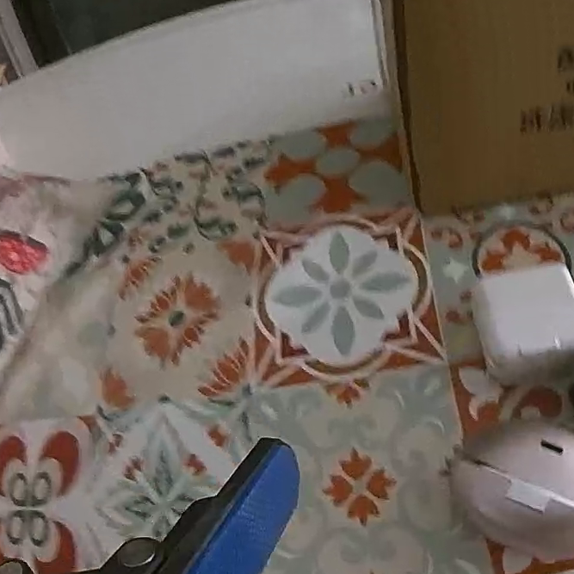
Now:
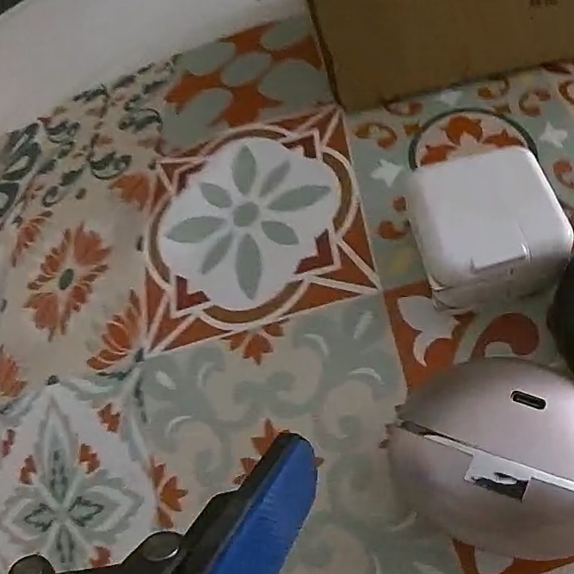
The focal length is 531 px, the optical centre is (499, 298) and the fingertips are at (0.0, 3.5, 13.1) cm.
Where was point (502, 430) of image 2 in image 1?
[531, 468]
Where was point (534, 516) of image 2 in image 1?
[552, 528]
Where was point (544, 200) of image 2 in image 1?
[573, 308]
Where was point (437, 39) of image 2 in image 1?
[500, 165]
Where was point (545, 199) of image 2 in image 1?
out of view
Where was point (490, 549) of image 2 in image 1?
[517, 550]
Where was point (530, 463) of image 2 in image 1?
[552, 490]
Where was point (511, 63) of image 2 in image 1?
[556, 184]
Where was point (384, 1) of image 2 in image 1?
[464, 137]
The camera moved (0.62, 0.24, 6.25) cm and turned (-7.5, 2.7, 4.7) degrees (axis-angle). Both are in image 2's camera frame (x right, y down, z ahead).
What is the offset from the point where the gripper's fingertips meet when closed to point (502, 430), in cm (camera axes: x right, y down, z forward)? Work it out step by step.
In image 1: (531, 468)
Lens distortion: too large to triangulate
Depth by eye ≈ 12.6 cm
Right of the camera = (x - centre x) · depth / focal length = (502 - 499) · 12.6 / 531 = 0.1 cm
Down from the camera = (y - centre y) · depth / focal length = (430 - 298) · 12.6 / 531 = 3.1 cm
From the fingertips = (right, down, depth) - fingertips = (0.1, 3.1, 12.6) - (0.0, 3.5, 13.1) = (0.1, -0.4, -0.5) cm
Between the fingers? yes
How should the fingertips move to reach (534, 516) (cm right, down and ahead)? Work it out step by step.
In image 1: (552, 528)
Lens distortion: too large to triangulate
Depth by eye ≈ 11.9 cm
Right of the camera ≈ 0.8 cm
Down from the camera ≈ 5.2 cm
From the fingertips = (right, down, depth) - fingertips = (0.8, 5.2, 11.9) - (0.0, 3.5, 13.1) = (0.8, 1.7, -1.2) cm
Between the fingers? maybe
